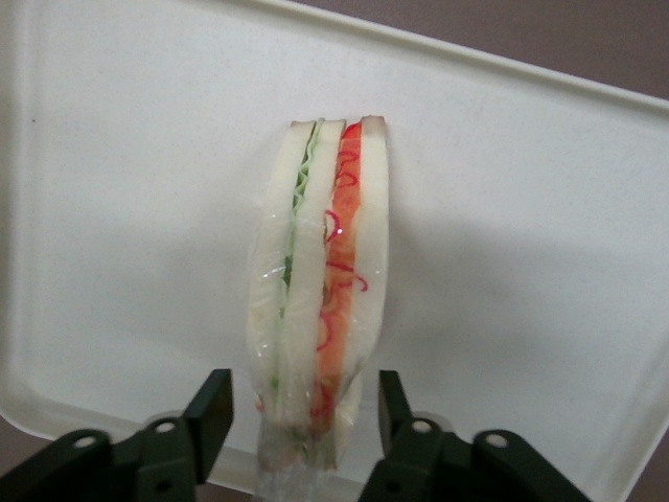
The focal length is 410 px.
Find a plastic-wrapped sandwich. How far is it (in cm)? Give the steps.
Location: (319, 266)
Edges: (248, 303), (382, 312)
Size in the image = sqrt((382 - 248)**2 + (312 - 303)**2) = 134 px
Actual size ~ 4.8 cm
Depth = focal length * actual size / size in the image = 410 * 4.8 / 134 = 14.7 cm
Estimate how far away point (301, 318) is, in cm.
14.0
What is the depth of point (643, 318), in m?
0.207
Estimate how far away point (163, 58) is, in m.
0.195
